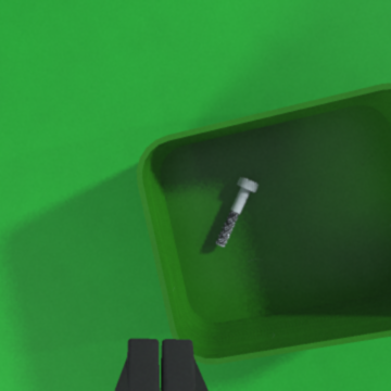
Measure how far the bolt at [236, 209] and the bin at [307, 226] are from each other. (in centimetres)
4.3 centimeters.

Measure how far pixel [308, 192] and pixel [231, 94] are from each other. (in centimetres)
7.3 centimeters.

Measure how far pixel [19, 80] and pixel [115, 9] are from each other. (in centimetres)
7.4 centimeters.

